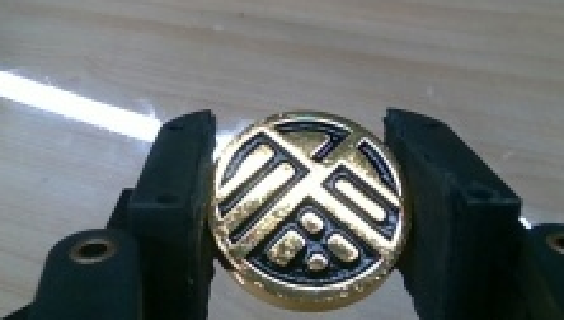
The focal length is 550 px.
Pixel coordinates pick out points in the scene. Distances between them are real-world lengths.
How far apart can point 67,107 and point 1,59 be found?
0.146 ft

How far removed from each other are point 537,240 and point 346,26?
0.17 metres

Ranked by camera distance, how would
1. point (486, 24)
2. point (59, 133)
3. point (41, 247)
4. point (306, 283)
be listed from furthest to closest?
point (486, 24) > point (59, 133) > point (41, 247) > point (306, 283)

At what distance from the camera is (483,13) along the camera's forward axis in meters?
0.23

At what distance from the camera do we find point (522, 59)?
0.721 feet

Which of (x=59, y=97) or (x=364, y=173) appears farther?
(x=59, y=97)

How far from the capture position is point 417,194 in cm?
8.5

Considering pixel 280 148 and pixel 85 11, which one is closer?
pixel 280 148

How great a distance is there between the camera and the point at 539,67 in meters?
0.22

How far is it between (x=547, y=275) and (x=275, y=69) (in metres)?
0.17

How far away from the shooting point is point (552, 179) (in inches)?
7.61

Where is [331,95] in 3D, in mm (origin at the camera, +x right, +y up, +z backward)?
(19, 25, -214)

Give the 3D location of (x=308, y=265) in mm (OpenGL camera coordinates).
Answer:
(4, -15, -82)

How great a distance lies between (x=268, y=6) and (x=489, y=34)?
0.305 feet

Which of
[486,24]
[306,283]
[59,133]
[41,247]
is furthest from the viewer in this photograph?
[486,24]

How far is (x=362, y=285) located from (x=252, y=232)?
0.69 inches

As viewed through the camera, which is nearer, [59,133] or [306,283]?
[306,283]

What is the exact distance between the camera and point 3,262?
18.3 centimetres

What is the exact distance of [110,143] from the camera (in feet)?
0.67

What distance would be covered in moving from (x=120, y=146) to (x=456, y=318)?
0.507 ft

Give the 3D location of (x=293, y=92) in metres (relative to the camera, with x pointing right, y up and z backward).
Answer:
(0.004, 0.026, -0.215)

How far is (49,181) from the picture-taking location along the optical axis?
0.20 meters

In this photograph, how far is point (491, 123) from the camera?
8.08 inches
